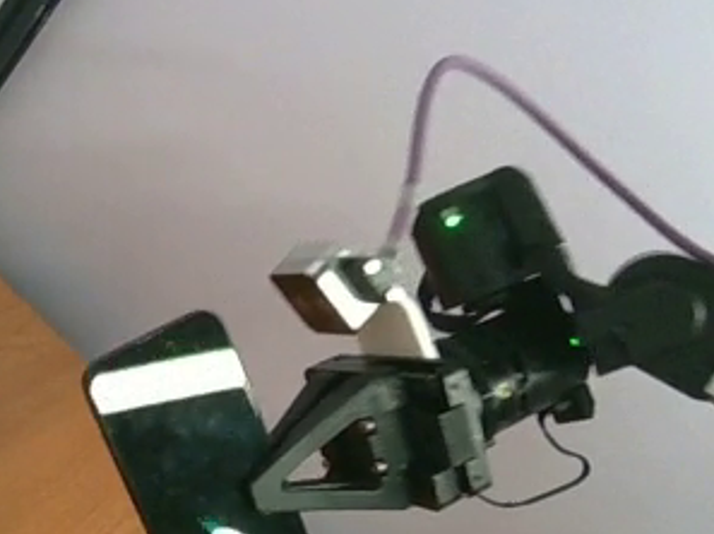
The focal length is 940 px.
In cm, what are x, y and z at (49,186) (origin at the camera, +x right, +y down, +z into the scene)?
(-28.1, -7.5, 84.4)

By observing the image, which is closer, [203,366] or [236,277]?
[203,366]

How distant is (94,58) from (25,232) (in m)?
0.17

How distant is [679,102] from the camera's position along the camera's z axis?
29.69 inches

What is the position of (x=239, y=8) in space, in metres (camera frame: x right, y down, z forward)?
(-0.099, -0.211, 0.797)

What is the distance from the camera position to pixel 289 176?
0.81 metres

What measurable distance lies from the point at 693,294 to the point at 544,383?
8.0 cm

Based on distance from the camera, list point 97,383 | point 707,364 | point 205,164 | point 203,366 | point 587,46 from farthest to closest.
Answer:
point 205,164 → point 587,46 → point 707,364 → point 203,366 → point 97,383

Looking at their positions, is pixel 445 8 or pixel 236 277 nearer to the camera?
pixel 445 8

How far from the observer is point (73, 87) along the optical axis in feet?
2.72

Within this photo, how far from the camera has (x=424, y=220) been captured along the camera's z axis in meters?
0.50

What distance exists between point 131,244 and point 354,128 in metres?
0.22

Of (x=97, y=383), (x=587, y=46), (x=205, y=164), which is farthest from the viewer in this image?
(x=205, y=164)

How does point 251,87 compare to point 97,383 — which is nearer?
point 97,383

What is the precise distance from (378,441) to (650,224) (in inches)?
16.07

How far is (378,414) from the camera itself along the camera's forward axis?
0.44 meters

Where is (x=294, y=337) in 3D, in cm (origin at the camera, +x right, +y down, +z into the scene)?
(-5.6, 6.3, 82.9)

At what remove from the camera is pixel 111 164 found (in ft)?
2.73

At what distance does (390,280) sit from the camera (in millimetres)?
448

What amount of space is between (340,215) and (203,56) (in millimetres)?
176

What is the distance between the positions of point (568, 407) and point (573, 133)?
0.32 metres

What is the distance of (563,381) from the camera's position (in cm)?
49.6

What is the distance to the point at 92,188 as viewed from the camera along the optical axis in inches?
32.98
